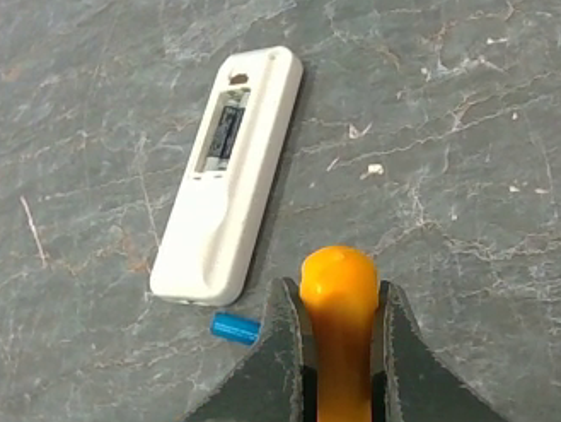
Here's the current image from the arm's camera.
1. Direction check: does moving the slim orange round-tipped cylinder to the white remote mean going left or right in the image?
left
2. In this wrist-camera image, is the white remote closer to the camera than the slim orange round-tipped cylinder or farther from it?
farther
